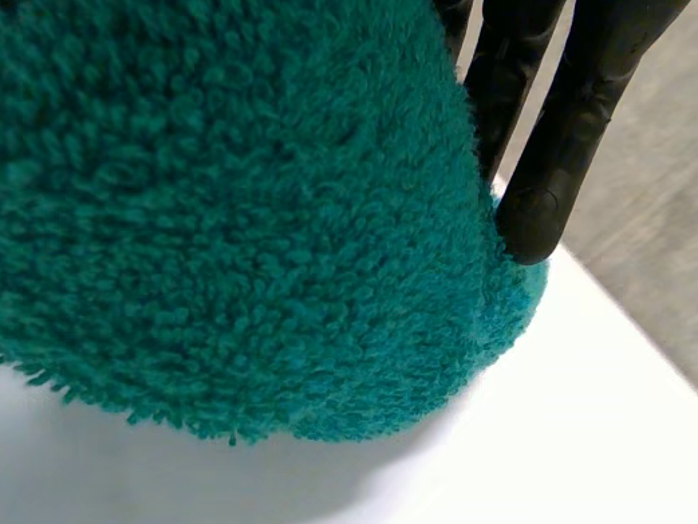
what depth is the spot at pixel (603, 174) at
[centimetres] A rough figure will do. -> 57
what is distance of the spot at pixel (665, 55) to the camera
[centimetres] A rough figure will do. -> 54
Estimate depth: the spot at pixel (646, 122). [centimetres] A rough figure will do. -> 54
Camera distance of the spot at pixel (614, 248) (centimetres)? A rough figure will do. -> 55
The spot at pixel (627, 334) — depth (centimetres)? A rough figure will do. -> 48
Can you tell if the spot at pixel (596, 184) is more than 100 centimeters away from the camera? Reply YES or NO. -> NO
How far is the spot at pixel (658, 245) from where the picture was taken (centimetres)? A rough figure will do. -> 53
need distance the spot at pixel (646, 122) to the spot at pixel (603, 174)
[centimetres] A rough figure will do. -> 7
